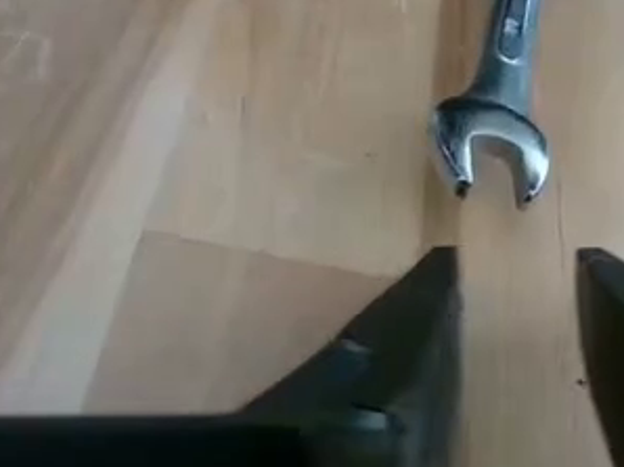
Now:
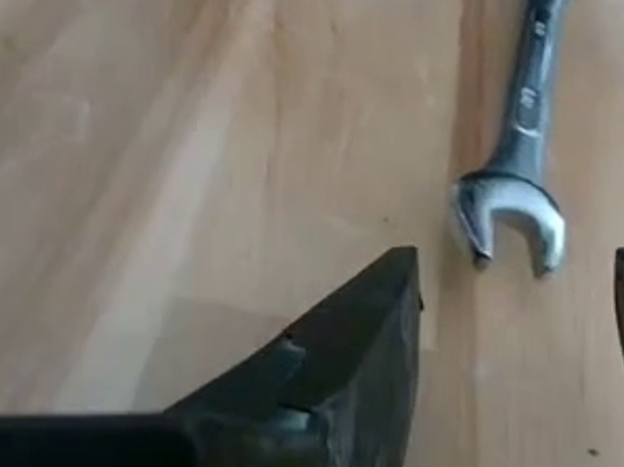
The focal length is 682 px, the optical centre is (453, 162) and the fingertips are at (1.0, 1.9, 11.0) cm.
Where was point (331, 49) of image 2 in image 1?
out of view
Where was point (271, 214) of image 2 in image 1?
[246, 149]
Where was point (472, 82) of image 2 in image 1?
[454, 13]
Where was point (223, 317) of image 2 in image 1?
[198, 251]
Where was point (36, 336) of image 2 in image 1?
[1, 271]
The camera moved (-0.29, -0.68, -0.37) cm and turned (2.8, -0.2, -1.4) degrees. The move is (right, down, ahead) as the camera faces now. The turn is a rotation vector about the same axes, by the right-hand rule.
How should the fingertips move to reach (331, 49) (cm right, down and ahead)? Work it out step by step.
In image 1: out of view, so can't triangulate
Depth by eye ≈ 14.9 cm
Right of the camera = (x − centre x) × depth ÷ focal length = (331 − 453) × 14.9 ÷ 682 = -2.7 cm
Down from the camera = (y − centre y) × depth ÷ focal length = (49 − 162) × 14.9 ÷ 682 = -2.5 cm
From the fingertips = (right, down, depth) − fingertips = (-2.7, -2.5, 14.9) − (1.0, 1.9, 11.0) = (-3.7, -4.4, 3.9) cm
Between the fingers? no
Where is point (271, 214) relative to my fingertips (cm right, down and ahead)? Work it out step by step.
In image 1: (246, 149)
Lens distortion: small
Without the rotation = (246, 149) rotated by (-2.8, 0.2, 1.4) degrees = (249, 177)
Shift in y = 177 − 214 = -37 px
Pixels from centre = 177 − 162 = 15 px
Depth = (focal length × move down − pixels from centre × move ahead) ÷ shift = (682 × (-0.68) − 15 × (-0.37)) ÷ (-37) = (-463.76 − (-5.55)) ÷ (-37) = -458.21 ÷ (-37) = 12.4 cm
Right of the camera = (x − centre x) × depth ÷ focal length = (271 − 453) × 12.4 ÷ 682 = -3.3 cm
Down from the camera = (y − centre y) × depth ÷ focal length = (214 − 162) × 12.4 ÷ 682 = 0.9 cm
From the fingertips = (right, down, depth) − fingertips = (-3.3, 0.9, 12.4) − (1.0, 1.9, 11.0) = (-4.3, -1.0, 1.4) cm
Between the fingers? no
